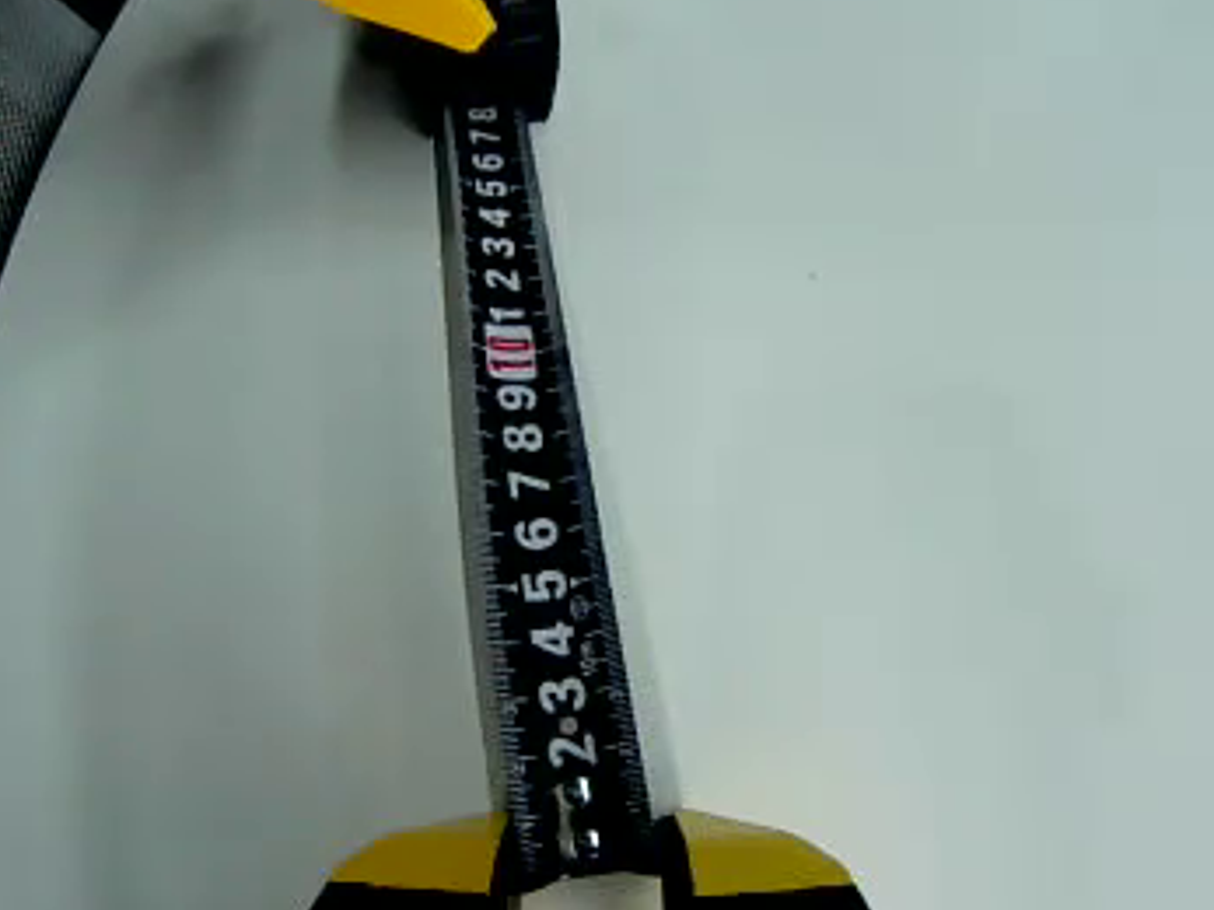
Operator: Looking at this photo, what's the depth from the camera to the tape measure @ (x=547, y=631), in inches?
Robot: I'd estimate 4.7 inches.
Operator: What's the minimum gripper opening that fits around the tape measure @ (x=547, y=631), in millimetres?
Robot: It's about 22 millimetres across.
